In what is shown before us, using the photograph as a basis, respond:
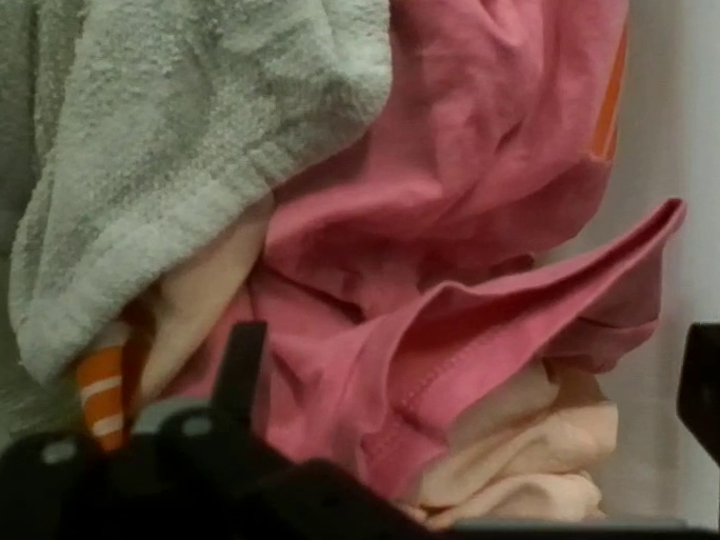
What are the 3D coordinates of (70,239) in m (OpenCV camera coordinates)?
(-0.075, -0.008, 0.197)

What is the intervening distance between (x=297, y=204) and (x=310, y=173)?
0.010 metres

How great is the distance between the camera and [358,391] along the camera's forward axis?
190 millimetres

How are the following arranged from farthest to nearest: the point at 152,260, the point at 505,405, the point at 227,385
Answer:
the point at 505,405, the point at 152,260, the point at 227,385

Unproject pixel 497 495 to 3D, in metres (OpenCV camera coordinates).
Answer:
(0.043, 0.071, 0.249)

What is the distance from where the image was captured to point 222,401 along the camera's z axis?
12.6 centimetres

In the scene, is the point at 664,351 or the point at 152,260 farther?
the point at 664,351

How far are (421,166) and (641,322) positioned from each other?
0.079m

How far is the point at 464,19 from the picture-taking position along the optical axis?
7.75 inches

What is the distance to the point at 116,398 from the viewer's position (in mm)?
201

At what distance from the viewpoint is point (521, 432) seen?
9.73 inches

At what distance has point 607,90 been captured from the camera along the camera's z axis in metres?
0.226

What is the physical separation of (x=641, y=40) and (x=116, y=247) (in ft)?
0.548

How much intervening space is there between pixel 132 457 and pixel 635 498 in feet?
0.675

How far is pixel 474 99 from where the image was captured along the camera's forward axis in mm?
201

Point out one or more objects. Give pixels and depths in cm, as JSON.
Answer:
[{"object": "pink garment", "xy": [472, 144], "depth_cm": 20.7}]

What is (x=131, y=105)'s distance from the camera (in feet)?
0.634

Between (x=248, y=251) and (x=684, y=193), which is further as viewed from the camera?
(x=684, y=193)
